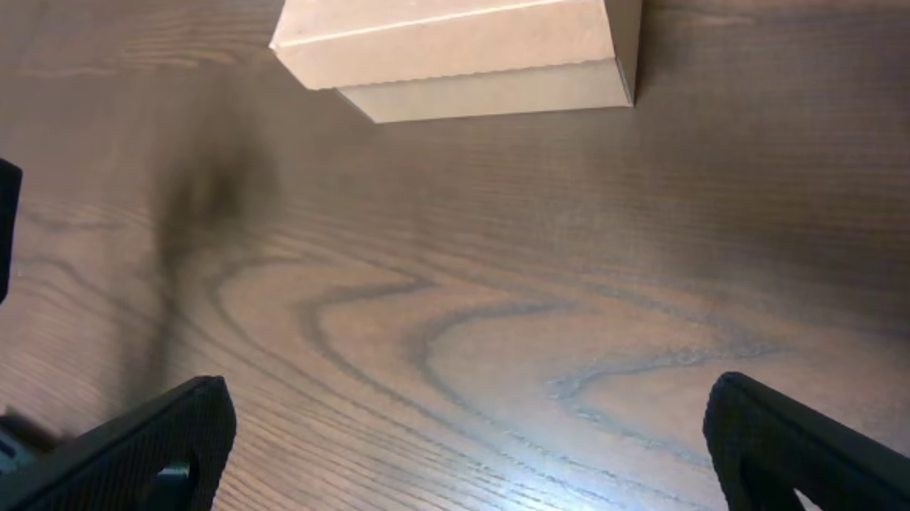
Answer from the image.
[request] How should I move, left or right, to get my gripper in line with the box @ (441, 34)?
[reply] Left
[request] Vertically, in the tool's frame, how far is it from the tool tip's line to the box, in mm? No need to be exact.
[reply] 56 millimeters up
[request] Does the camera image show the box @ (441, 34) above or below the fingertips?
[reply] Above
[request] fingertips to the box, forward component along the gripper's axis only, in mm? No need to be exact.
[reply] 200 millimeters
